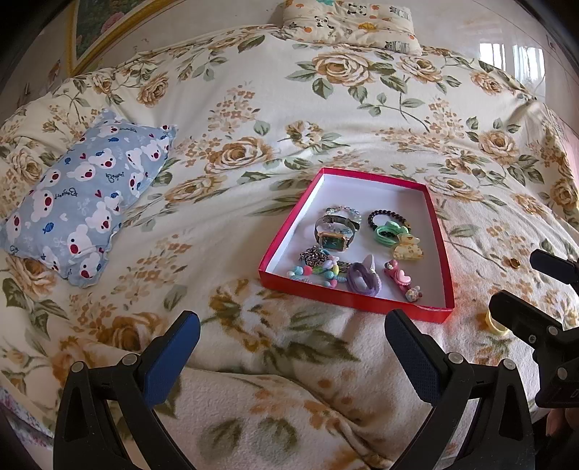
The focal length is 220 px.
Is the surface at 282,233 less than 20 inches out from the lens?
Yes
Say the depth of the surface at 425,271. Round it. Write numbers in words.
Ten inches
The surface at 144,337 is how far from the camera? Round it. Write numbers in words.
Nine inches
Could you check if the surface at 262,412 is closer to the camera than 11 inches?
Yes
Compute the depth of the surface at 477,221 in camera coordinates. Round it. Write numbers in words.
Twelve inches
please estimate depth for the surface at 302,421
Round it. Write numbers in words.
Five inches
What depth would a depth sensor at the camera report for the surface at 160,137? Round it. Write numbers in words.
Twenty-one inches
